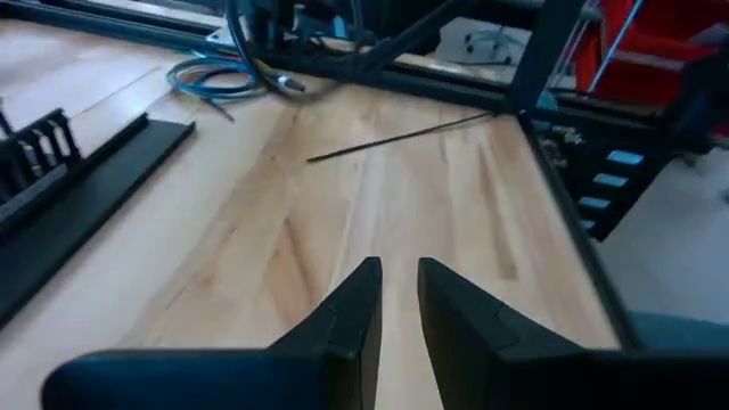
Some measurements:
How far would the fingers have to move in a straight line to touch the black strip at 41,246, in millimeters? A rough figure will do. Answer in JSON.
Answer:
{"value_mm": 255}
